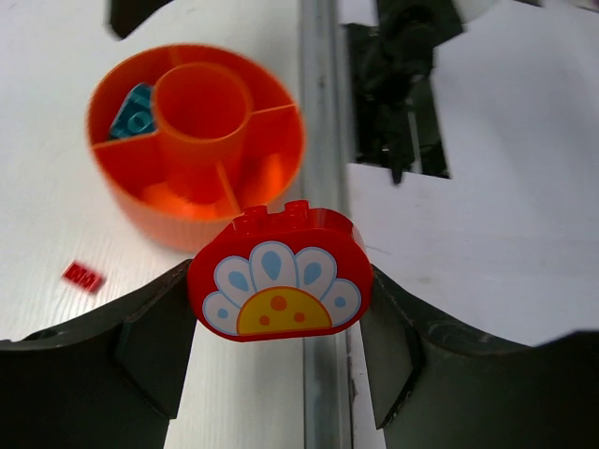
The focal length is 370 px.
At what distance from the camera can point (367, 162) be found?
0.393 m

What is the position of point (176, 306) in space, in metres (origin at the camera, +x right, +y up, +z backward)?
(-0.036, -0.025, -0.115)

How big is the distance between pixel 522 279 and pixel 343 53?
1.082ft

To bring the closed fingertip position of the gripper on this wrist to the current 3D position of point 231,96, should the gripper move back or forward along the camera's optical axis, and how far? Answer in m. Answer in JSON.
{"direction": "forward", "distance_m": 0.108}

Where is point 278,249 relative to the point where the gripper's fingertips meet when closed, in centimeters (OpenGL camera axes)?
(0.1, 1.0, 3.0)

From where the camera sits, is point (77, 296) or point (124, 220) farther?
point (124, 220)

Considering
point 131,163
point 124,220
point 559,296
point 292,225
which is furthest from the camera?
point 559,296

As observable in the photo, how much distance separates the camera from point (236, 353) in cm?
29.7

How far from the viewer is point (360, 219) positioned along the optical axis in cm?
36.4

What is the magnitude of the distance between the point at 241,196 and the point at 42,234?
164mm

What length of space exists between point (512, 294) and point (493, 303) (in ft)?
0.091

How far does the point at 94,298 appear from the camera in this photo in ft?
0.941

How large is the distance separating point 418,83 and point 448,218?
0.612ft

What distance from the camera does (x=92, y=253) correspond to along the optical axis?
299 millimetres

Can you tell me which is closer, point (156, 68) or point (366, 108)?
point (156, 68)

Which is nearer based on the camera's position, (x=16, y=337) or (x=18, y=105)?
(x=16, y=337)

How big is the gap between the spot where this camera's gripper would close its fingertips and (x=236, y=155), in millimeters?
134

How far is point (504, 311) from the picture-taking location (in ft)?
1.204

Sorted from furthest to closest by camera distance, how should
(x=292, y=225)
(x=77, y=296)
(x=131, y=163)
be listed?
1. (x=77, y=296)
2. (x=131, y=163)
3. (x=292, y=225)

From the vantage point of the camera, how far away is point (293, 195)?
0.364m

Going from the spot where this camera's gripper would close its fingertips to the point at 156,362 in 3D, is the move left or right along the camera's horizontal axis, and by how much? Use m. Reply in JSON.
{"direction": "left", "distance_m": 0.032}

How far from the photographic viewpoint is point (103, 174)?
0.228 metres

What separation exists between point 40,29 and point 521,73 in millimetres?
602

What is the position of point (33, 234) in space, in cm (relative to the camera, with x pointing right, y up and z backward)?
(-20.9, -0.5, -29.3)

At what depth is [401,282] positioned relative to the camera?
0.350 metres

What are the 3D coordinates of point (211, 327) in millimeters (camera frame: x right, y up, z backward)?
(-28, -35, -130)

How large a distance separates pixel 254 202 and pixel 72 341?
25.8cm
